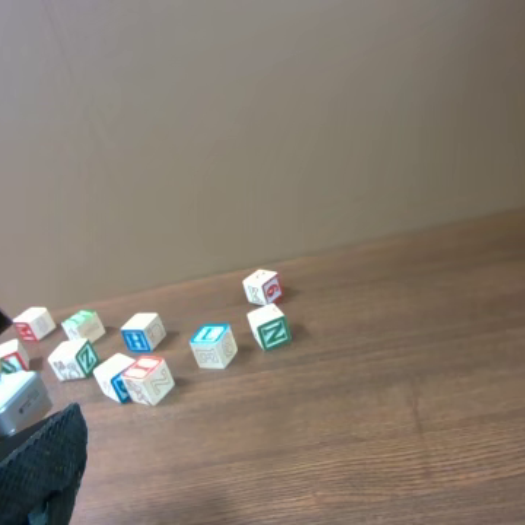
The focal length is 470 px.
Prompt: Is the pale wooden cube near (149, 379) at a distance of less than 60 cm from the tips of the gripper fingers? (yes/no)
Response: yes

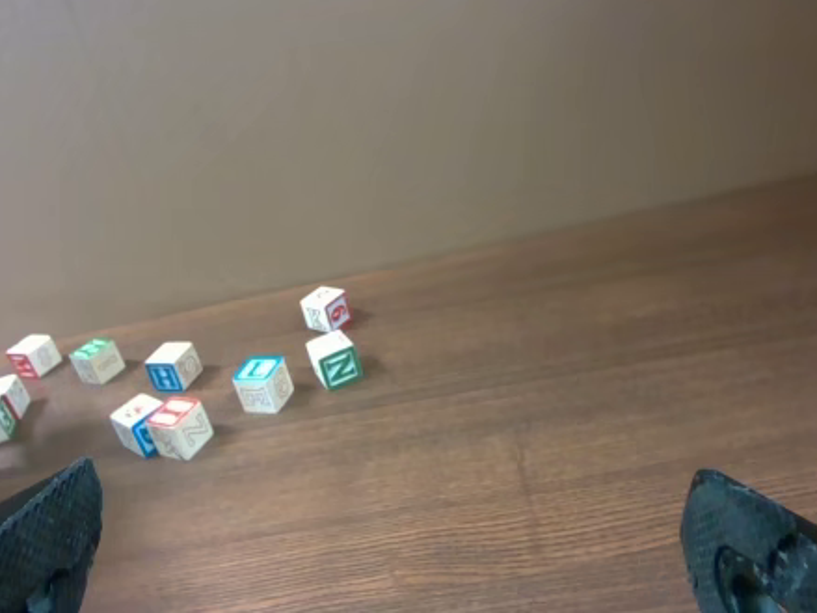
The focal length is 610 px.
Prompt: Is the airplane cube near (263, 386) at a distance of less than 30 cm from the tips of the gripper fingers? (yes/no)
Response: no

